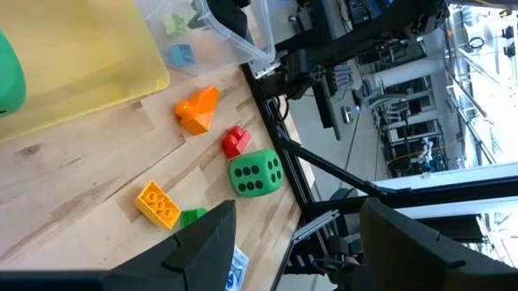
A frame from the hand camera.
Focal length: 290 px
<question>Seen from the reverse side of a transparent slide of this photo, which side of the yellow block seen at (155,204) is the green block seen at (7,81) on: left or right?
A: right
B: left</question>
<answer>A</answer>
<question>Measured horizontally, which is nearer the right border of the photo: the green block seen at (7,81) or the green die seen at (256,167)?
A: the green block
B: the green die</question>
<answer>B</answer>
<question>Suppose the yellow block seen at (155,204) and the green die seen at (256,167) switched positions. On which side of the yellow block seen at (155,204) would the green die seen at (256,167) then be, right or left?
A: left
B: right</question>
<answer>A</answer>
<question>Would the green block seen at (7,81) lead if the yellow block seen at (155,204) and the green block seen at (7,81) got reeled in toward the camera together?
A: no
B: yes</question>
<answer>B</answer>
